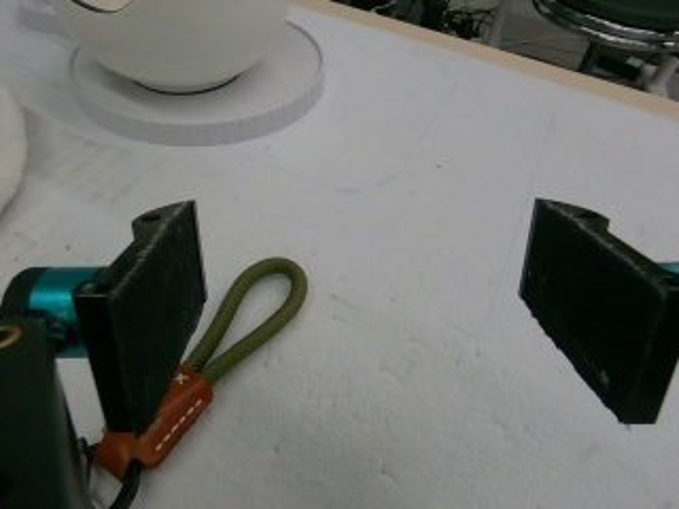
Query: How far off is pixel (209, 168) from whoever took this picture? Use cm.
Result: 25.3 centimetres.
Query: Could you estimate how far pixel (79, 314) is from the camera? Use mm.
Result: 71 millimetres.
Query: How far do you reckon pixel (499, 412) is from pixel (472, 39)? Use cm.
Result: 197.3 centimetres.
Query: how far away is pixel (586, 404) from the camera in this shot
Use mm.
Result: 181 millimetres.
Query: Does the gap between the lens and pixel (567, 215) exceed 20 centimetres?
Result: No.
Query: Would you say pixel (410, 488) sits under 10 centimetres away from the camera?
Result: No.
